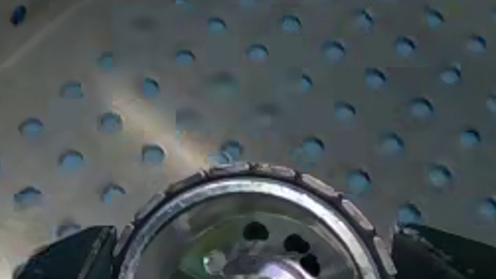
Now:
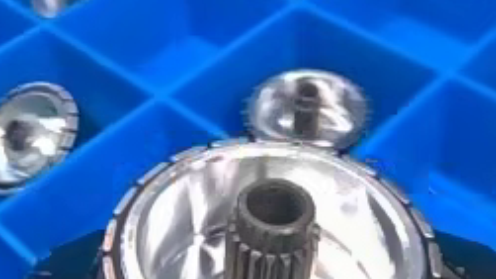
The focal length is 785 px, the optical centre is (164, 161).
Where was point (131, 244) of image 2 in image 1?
moved
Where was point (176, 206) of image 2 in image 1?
moved
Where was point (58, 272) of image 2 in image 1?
on the gripper
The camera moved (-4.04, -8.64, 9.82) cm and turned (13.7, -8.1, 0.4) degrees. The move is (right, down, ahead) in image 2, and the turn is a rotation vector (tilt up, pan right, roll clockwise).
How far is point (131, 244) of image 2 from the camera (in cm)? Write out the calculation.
Same point in image 1: it moved, so can't triangulate
Depth ≈ 8.3 cm
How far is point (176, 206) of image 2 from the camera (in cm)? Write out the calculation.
Same point in image 1: it moved, so can't triangulate
Depth ≈ 8.8 cm
